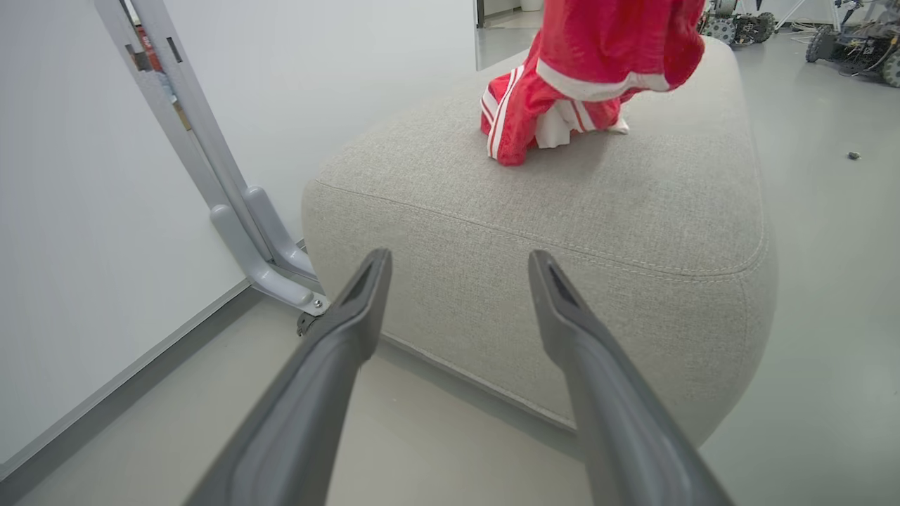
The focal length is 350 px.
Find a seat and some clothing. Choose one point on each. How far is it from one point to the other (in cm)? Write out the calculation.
Seat: pixel (563, 210), depth ≈ 31.2 cm
Clothing: pixel (563, 91), depth ≈ 27.4 cm
Offset in the image plane ≈ 9.3 cm
Depth offset = 31.2 - 27.4 = 3.8 cm
Straight-line distance = √(offset in the image plane² + depth offset²) = √(9.3² + 3.8²) = 10.0 cm
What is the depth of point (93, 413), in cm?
55.2
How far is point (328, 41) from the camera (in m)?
0.720
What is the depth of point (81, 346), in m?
0.479
